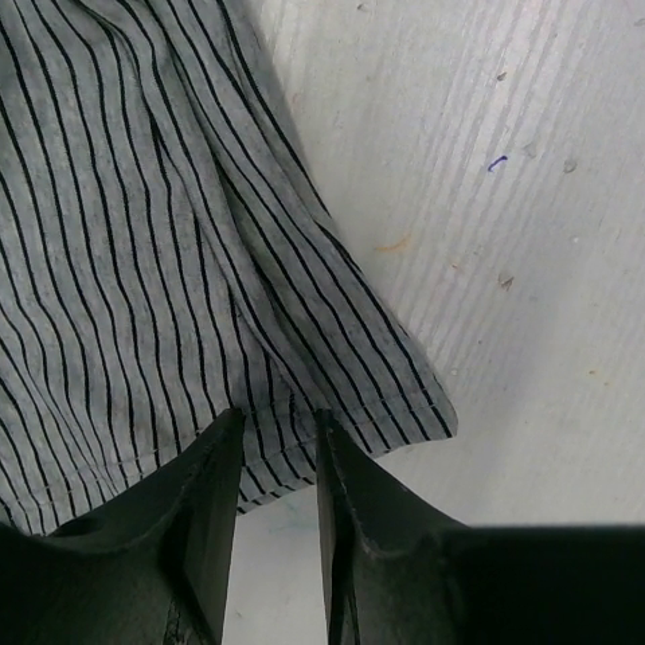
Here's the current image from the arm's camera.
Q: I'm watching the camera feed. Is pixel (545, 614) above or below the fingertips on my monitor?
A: Below
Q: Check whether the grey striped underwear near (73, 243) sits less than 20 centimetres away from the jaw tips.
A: Yes
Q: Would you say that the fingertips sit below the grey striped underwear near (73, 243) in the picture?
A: Yes
